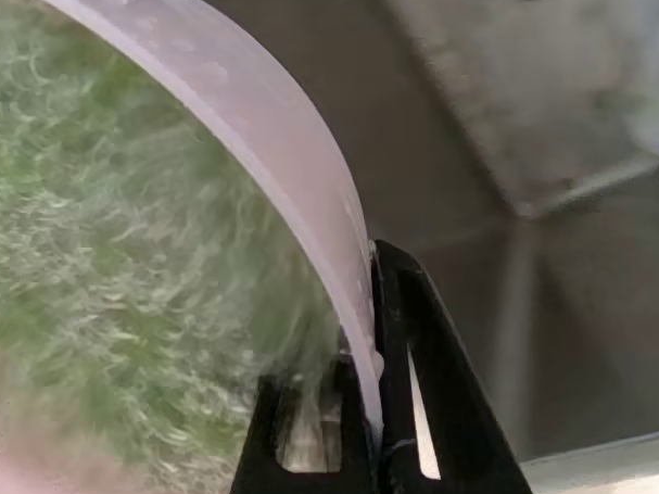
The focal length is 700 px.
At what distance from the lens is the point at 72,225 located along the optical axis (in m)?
0.14

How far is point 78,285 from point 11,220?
0.02 m

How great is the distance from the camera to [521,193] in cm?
48.0

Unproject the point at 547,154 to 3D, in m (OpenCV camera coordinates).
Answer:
(0.139, -0.059, 0.462)

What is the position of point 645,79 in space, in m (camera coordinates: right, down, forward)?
(0.184, -0.098, 0.427)

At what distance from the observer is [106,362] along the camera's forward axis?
15.4cm

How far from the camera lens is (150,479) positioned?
0.17 m

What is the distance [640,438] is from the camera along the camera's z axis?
307mm

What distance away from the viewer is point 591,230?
43.8 cm

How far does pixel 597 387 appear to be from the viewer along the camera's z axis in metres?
0.34

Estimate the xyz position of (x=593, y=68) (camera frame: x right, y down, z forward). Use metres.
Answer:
(0.157, -0.106, 0.434)

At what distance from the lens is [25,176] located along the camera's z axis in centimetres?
13.5

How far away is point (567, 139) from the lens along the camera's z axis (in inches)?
17.87
